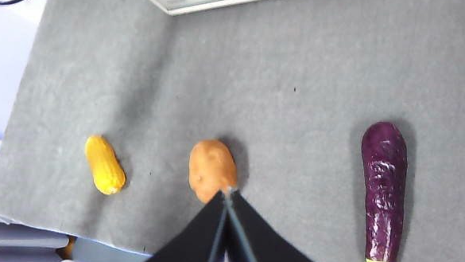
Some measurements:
<question>Would light from a torch held at the dark purple eggplant at (384, 146) have to travel right or left across the picture to reach the orange-brown potato at (212, 168)?</question>
<answer>left</answer>
<question>If this photo were flipped vertically, which side of the dark purple eggplant at (384, 146) would the orange-brown potato at (212, 168) appear on, right or left?</question>
<answer>left</answer>
